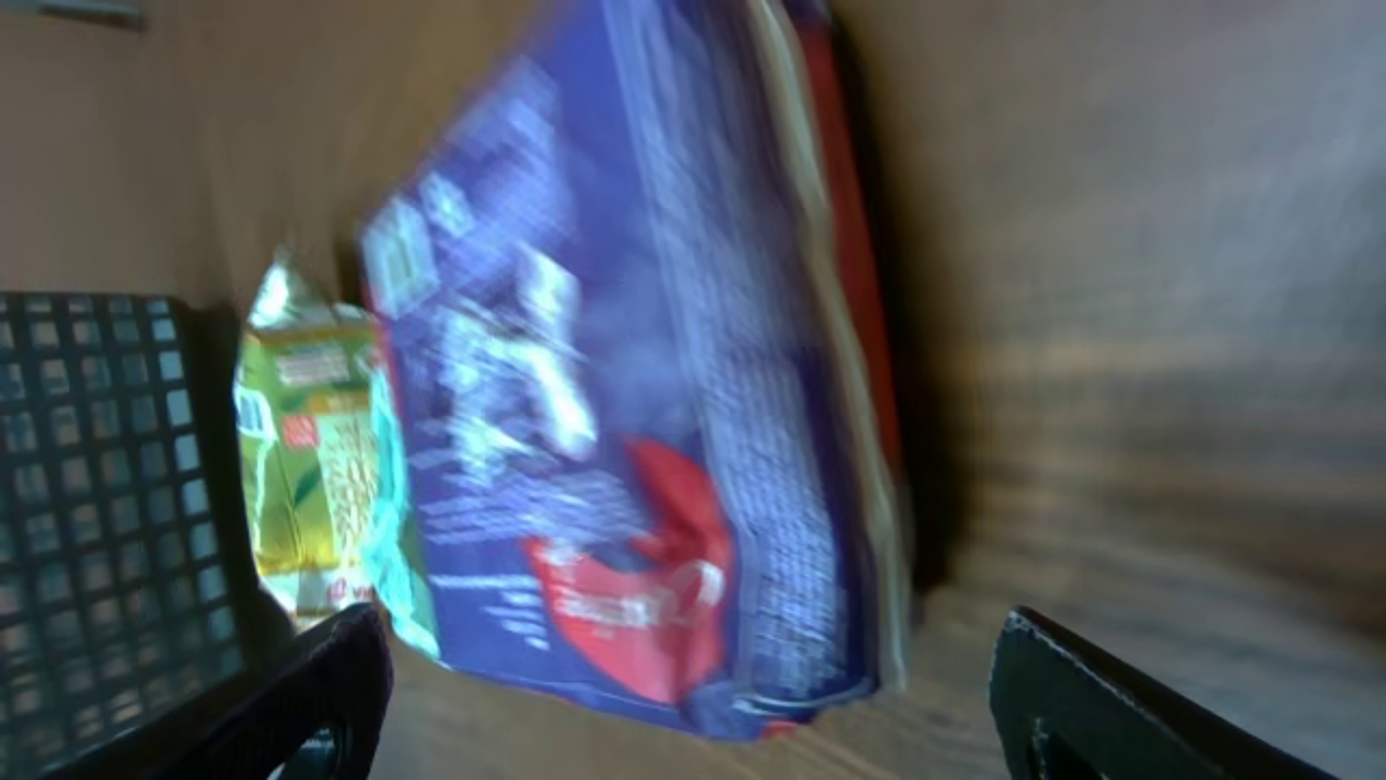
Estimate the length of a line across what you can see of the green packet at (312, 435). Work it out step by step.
Real size ~ 5.6 cm
Endpoints: (240, 437), (374, 435)
Apparent size = sqrt((374 - 240)**2 + (437 - 435)**2) = 134 px
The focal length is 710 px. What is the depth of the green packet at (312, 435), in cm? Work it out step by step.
Distance = focal length * real size / apparent size = 710 * 5.6 / 134 = 29.7 cm
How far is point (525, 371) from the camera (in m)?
0.14
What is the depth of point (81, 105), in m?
0.79
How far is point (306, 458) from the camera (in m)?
0.29
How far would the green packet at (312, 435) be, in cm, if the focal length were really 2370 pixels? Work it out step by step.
Distance = focal length * real size / apparent size = 2370 * 5.6 / 134 = 99.0 cm
